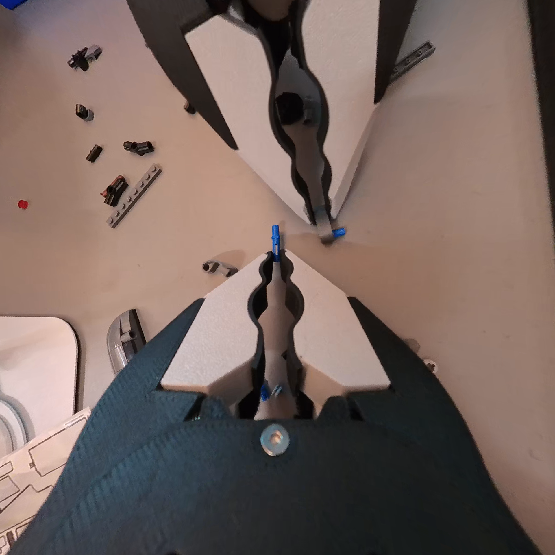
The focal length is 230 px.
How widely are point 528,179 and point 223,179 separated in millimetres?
188

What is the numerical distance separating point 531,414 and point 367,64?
0.600ft

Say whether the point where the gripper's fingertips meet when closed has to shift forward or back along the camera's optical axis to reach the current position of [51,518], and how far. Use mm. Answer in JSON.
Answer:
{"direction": "back", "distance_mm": 110}

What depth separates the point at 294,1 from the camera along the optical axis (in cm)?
8.1

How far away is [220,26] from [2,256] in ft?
0.98

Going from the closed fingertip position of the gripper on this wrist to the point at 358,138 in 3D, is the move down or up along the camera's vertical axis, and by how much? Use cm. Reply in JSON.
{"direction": "up", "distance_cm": 4.7}

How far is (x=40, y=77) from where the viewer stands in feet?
0.77

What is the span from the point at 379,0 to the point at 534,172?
5.00 inches

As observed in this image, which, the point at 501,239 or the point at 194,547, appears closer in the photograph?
the point at 194,547

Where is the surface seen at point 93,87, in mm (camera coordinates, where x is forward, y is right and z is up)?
(215, -170, 176)

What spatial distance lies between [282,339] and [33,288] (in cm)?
23.7

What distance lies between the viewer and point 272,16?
3.74 inches

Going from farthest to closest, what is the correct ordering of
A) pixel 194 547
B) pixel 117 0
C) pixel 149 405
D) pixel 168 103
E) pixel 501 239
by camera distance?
pixel 117 0 → pixel 168 103 → pixel 501 239 → pixel 149 405 → pixel 194 547

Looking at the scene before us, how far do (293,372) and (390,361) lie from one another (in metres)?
0.03

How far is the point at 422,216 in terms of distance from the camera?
14.2 cm

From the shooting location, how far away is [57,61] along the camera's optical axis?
0.755 feet

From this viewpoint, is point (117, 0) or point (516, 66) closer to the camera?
point (516, 66)

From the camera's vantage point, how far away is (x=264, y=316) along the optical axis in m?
0.16

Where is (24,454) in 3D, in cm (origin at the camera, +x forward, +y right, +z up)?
(18.4, -20.1, -14.0)

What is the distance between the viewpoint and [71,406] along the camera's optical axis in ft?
0.62

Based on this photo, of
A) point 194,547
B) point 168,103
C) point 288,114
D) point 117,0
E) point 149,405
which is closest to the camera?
point 194,547

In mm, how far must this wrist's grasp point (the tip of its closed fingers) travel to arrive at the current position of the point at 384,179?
82

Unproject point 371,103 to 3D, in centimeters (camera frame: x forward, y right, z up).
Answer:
(9.4, 3.8, 7.0)

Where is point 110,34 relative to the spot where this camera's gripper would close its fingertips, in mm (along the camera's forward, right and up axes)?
(63, -154, 209)

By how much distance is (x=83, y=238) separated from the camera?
8.08 inches

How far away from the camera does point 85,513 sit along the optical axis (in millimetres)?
40

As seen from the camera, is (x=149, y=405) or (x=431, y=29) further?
(x=431, y=29)
